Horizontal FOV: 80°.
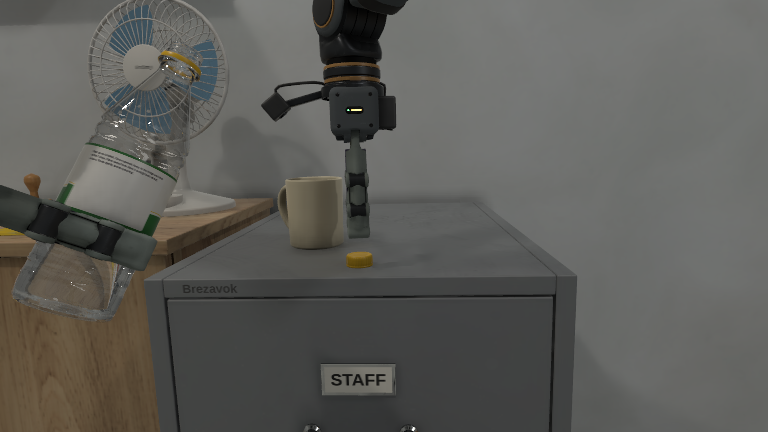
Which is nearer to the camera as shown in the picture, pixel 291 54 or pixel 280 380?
pixel 280 380

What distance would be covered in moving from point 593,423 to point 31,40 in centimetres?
169.0

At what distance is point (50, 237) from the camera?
0.881 ft

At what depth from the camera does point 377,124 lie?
48.3 centimetres

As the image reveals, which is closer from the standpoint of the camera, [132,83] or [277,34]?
[132,83]

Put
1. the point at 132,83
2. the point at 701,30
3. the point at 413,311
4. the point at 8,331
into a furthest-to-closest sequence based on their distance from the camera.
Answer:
1. the point at 701,30
2. the point at 132,83
3. the point at 8,331
4. the point at 413,311

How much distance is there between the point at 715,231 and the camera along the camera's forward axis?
42.70 inches

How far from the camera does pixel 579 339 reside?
1.14 m

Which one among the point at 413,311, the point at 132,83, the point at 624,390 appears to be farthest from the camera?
the point at 624,390

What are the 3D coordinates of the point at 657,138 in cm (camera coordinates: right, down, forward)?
(63.6, -18.0, 105.9)

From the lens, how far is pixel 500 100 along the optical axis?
1063mm

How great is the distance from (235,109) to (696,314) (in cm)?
123.1

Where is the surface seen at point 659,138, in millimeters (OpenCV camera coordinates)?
(641, -180, 1058)

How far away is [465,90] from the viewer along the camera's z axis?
1.06 m

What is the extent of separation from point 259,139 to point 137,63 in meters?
0.34

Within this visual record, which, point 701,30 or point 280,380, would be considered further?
point 701,30

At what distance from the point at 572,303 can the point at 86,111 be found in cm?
117.7

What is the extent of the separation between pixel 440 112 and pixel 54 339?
0.85 meters

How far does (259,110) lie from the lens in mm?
1094

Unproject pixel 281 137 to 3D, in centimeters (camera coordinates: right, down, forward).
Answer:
(-24.8, -19.0, 110.2)

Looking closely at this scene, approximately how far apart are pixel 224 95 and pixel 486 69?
58.5 cm

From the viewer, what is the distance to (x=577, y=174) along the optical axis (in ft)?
3.54

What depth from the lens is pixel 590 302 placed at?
112.6cm
